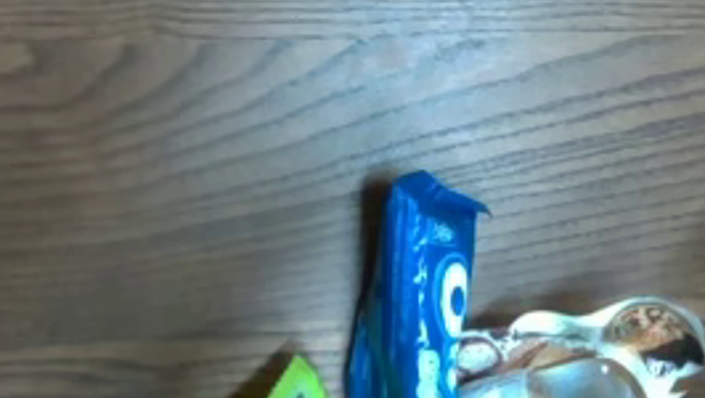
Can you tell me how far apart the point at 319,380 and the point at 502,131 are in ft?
0.440

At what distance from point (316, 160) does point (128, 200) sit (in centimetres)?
7.9

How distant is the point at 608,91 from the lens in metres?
0.385

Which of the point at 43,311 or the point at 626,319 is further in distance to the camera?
the point at 43,311

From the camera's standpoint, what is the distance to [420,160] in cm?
37.8

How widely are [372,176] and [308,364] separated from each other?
0.276 ft

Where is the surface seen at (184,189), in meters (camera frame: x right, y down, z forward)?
(-0.069, -0.004, 0.370)

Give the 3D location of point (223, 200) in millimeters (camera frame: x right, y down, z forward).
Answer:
(-53, 0, 372)

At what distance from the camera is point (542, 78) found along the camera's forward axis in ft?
1.252

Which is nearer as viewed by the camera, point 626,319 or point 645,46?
point 626,319

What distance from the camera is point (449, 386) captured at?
0.337m

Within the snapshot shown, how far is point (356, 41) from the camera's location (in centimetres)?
37.2

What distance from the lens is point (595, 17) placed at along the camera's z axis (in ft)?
1.253

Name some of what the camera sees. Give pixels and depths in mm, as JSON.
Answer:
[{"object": "blue packet", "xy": [414, 388], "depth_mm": 333}]

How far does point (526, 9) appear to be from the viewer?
378mm

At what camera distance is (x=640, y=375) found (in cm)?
33.3

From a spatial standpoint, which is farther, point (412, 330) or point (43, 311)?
point (43, 311)

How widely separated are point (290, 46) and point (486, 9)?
8.8 cm
